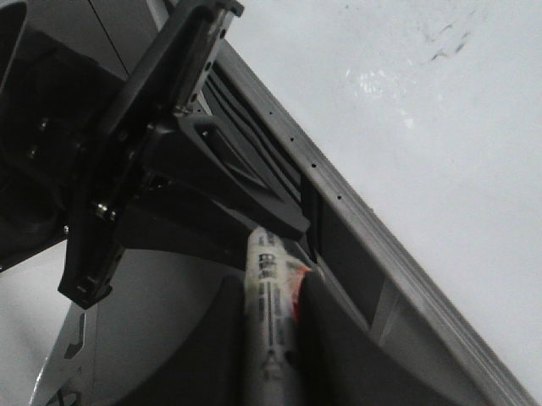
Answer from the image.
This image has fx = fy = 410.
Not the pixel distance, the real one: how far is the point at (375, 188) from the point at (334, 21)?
12.1 centimeters.
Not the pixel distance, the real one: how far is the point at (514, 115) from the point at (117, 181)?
19.2 centimeters.
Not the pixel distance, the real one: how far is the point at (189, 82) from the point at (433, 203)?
14.9 centimeters.
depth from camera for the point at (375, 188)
26.0 centimeters.
